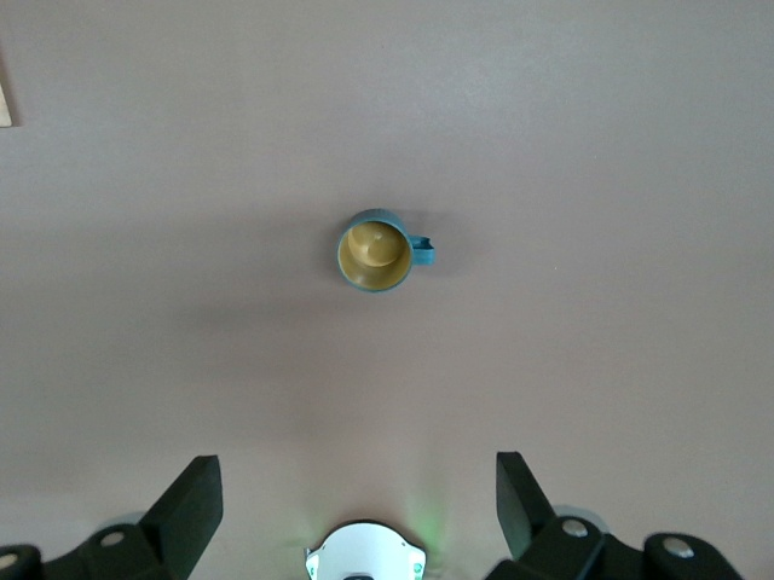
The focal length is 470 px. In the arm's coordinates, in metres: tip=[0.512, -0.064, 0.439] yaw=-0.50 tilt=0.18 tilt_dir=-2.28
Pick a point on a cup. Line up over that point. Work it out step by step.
Cup: at (377, 254)
Going straight down, the gripper lands at: (390, 238)
Gap right in the picture: about -0.016 m
Gap up in the picture: about -0.021 m
Picture right, in the arm's axes = (cos(yaw), sin(yaw)) = (cos(-0.50), sin(-0.50)) = (0.878, -0.479)
Picture up, in the arm's axes = (-sin(yaw), cos(yaw)) = (0.479, 0.878)
Move = gap right * picture right + gap up * picture up = -0.016 * (0.878, -0.479) + (-0.021) * (0.479, 0.878) = (-0.024, -0.011) m
Goal = tip + move = (0.512, -0.064) + (-0.024, -0.011) = (0.488, -0.075) m
Distance to move = sqrt((-0.024)^2 + (-0.011)^2) = 0.026 m
Lined up before the move (within 0.02 m)? 0.026 >= 0.02, so no
